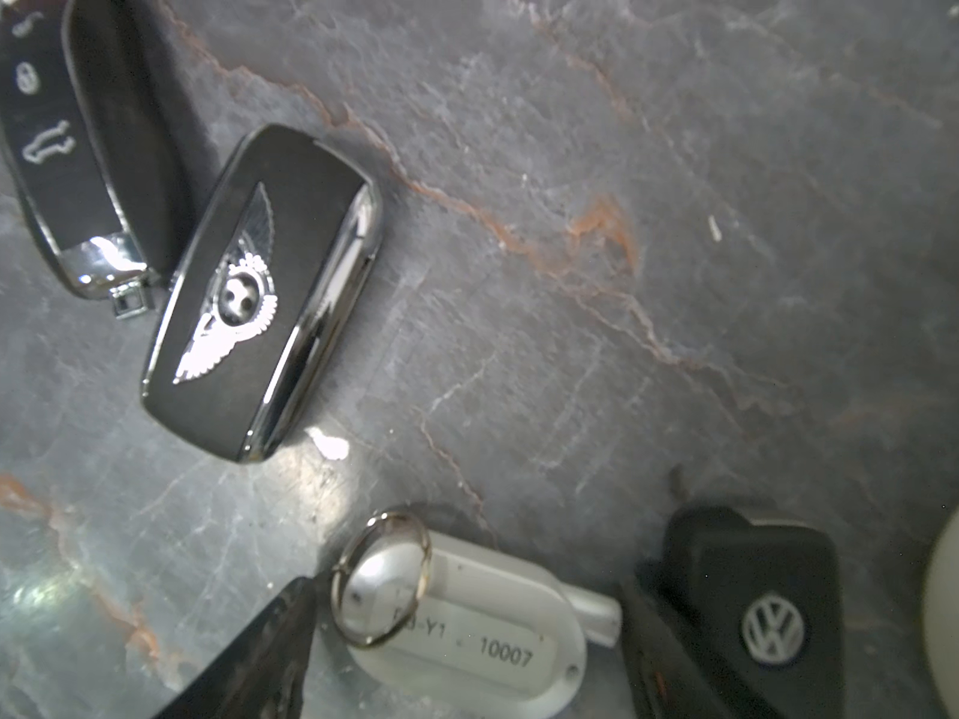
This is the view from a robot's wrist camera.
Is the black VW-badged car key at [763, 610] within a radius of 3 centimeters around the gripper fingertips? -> No
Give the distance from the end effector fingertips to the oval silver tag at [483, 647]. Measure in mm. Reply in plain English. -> Measured at the fingertips, my distance to the oval silver tag at [483, 647] is 13 millimeters.
